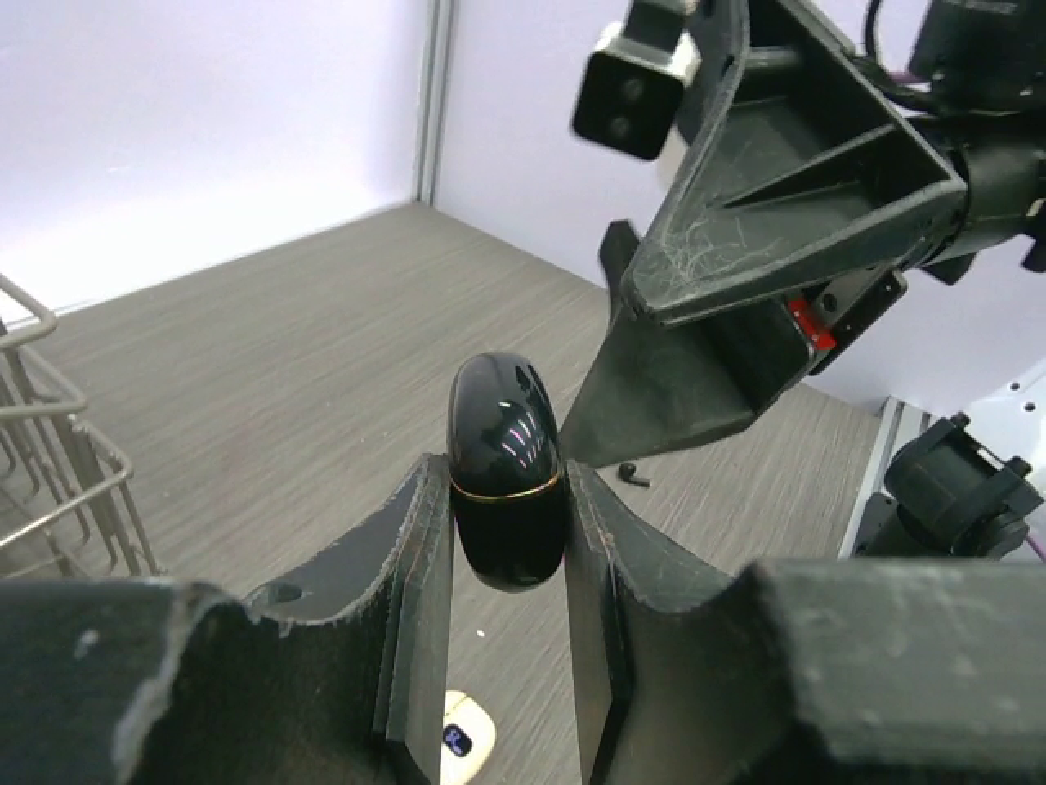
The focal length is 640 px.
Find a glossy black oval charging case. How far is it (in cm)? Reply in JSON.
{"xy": [507, 466], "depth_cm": 12.2}
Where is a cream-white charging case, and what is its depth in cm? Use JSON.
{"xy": [456, 736], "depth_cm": 34.9}
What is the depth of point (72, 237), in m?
0.618
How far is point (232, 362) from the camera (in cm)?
59.7
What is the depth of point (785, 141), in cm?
16.5
